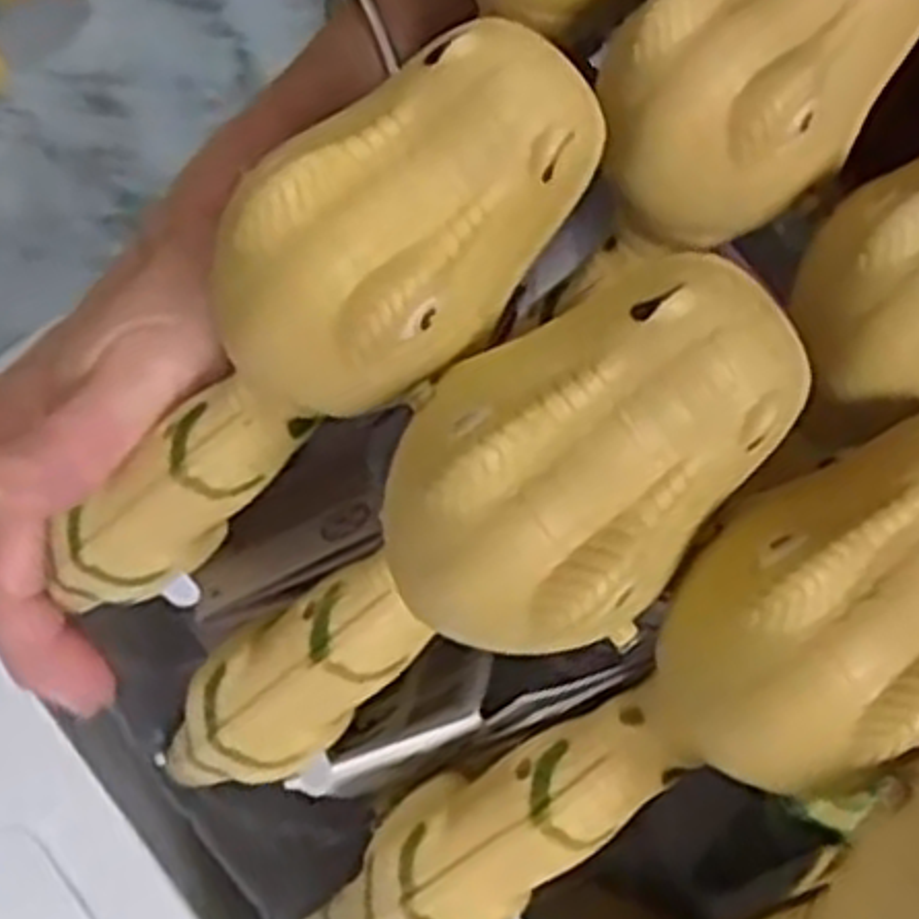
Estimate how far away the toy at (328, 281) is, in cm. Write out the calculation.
Endpoints: (52, 539), (597, 98)
Physical span ≈ 13.1 cm
Span in the image = √((597 − 52)² + (539 − 98)²) = 701 px
Focal length ≈ 1300 px
Distance from the camera = focal length × physical span / span in the image = 1300 × 13.1 / 701 = 24.3 cm
